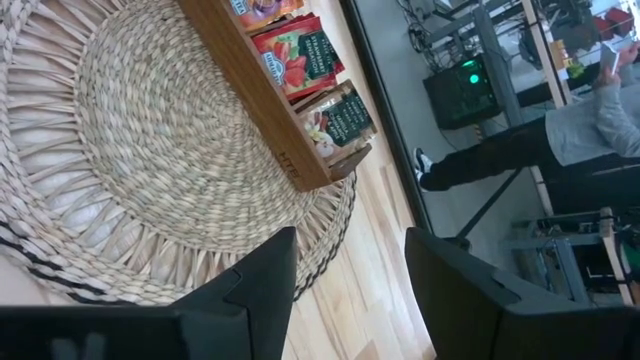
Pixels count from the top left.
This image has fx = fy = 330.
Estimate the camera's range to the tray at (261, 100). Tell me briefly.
About 0.315 m.

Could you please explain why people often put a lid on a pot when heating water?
A lid keeps the heat in, so the water boils sooner.

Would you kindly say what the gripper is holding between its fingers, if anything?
Nothing

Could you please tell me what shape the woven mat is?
Round

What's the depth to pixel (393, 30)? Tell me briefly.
About 2.468 m.

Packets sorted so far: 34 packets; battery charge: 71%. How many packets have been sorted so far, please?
34 packets

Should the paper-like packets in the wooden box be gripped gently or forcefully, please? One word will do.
Gently

